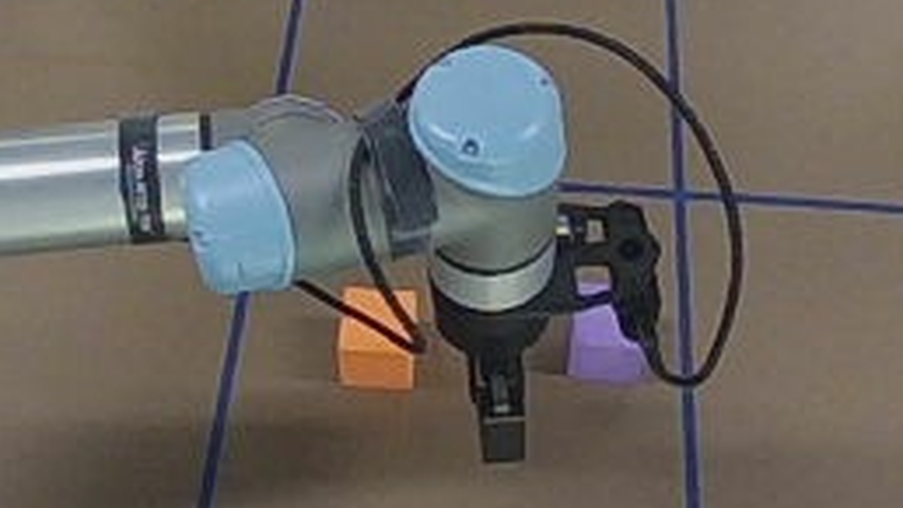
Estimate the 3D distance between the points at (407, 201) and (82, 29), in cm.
81.9
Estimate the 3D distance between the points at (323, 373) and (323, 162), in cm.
51.0
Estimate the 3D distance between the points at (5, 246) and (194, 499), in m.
0.382
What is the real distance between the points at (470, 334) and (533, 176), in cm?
15.7
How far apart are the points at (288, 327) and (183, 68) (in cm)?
33.0
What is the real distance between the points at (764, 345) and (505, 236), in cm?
54.2
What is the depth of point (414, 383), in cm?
111.2
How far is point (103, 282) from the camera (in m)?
1.170
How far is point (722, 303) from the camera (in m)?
1.160
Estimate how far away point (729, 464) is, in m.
1.078
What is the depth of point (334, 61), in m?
1.327
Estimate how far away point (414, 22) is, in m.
1.358
